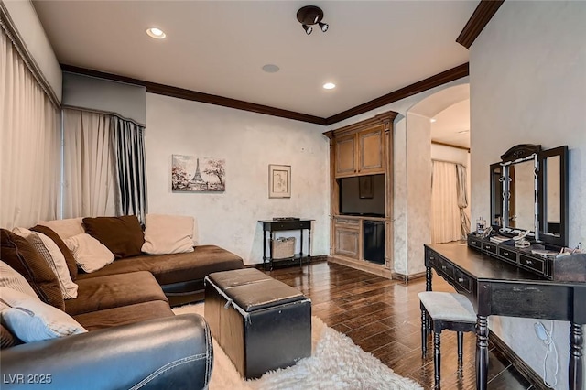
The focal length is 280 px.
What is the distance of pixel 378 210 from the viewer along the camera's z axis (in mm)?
4516

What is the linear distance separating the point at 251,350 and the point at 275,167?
11.4 ft

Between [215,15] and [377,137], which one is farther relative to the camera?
[377,137]

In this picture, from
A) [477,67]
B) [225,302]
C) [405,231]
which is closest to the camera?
[225,302]

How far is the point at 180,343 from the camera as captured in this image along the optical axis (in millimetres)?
1036

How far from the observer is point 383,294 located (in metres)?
3.43

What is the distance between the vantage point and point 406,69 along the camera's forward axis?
3.39 meters

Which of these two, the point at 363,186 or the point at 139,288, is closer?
the point at 139,288

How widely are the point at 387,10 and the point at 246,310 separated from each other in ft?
8.32

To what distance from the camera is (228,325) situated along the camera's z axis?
2.01 m

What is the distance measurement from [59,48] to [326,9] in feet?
8.94

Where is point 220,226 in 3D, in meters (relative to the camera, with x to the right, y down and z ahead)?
(-1.13, 0.49, 4.40)

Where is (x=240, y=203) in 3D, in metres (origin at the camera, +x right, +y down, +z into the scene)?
(-0.85, 0.14, 4.59)

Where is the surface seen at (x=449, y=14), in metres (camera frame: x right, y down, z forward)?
(1.30, -1.51, 2.38)

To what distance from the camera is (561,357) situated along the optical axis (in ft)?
5.08

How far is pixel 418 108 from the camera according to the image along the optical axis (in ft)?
13.2

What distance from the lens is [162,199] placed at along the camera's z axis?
397 centimetres

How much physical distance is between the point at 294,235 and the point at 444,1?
3829 millimetres

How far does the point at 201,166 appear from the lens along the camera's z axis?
4238mm

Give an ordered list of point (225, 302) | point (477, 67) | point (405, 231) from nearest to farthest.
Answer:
point (225, 302)
point (477, 67)
point (405, 231)

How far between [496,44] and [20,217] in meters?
3.91

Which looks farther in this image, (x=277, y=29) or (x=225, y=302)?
(x=277, y=29)

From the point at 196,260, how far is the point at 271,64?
2.36 meters
